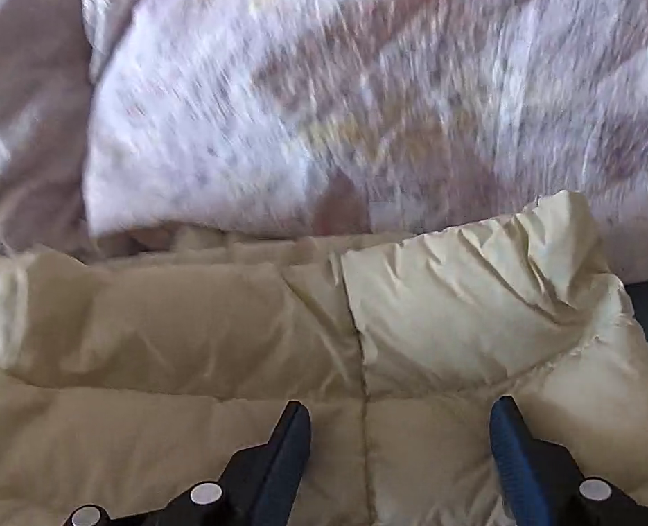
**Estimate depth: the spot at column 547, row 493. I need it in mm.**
Approx. 64 mm

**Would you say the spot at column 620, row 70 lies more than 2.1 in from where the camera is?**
Yes

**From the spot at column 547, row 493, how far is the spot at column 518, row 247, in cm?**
Approx. 7.2 cm

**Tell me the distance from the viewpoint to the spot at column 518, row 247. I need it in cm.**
Approx. 11.4 cm

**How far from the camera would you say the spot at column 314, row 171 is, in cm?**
Approx. 18.4 cm

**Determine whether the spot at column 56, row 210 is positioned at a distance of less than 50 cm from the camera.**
Yes

